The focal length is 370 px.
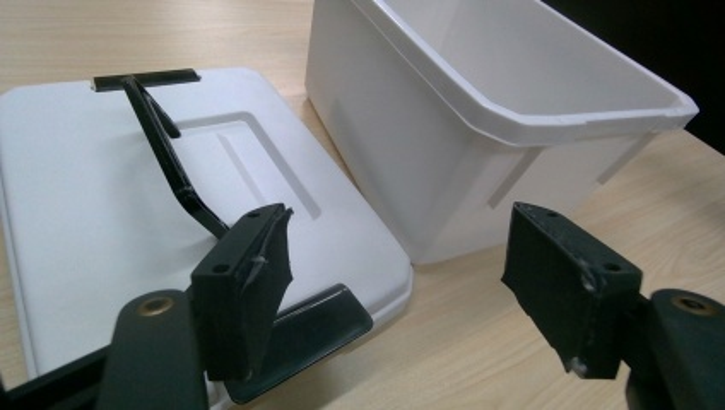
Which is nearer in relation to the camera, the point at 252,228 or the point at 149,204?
the point at 252,228

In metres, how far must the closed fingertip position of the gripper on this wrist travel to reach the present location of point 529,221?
0.039

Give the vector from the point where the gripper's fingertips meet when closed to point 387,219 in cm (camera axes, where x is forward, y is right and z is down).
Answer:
(14.5, 0.7, 0.2)

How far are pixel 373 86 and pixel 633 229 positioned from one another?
293 mm

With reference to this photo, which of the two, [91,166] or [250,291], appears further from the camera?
[91,166]

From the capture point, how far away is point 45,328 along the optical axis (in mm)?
153

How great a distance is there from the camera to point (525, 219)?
91mm

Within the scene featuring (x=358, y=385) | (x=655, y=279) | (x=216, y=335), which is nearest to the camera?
(x=216, y=335)

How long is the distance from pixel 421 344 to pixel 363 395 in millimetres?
46

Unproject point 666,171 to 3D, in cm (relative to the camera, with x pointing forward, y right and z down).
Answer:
(45.1, 37.1, -4.1)

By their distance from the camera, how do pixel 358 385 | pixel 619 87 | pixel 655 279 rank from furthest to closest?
pixel 655 279 → pixel 619 87 → pixel 358 385

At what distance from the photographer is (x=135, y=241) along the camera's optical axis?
0.184 metres

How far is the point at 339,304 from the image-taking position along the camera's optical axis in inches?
7.09

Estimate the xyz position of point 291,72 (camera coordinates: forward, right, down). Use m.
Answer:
(0.378, -0.073, -0.136)

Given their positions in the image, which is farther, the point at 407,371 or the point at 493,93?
the point at 493,93

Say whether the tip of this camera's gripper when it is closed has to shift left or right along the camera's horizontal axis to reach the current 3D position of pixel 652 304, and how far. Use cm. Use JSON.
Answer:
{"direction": "right", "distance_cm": 4.1}

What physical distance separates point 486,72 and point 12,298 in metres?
0.377

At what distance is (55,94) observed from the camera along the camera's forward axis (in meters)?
0.233

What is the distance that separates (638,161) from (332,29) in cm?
40.8

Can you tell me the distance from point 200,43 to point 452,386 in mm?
378

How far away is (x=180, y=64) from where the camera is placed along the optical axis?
13.38 inches

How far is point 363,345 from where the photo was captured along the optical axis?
0.204 metres

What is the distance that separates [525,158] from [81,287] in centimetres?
21.7

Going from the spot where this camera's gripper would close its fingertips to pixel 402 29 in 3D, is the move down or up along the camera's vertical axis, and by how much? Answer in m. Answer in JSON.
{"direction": "up", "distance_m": 0.097}

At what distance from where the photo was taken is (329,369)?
0.191m

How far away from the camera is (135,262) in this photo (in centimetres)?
17.8

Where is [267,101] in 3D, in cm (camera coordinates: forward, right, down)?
(28.4, -7.3, -7.9)
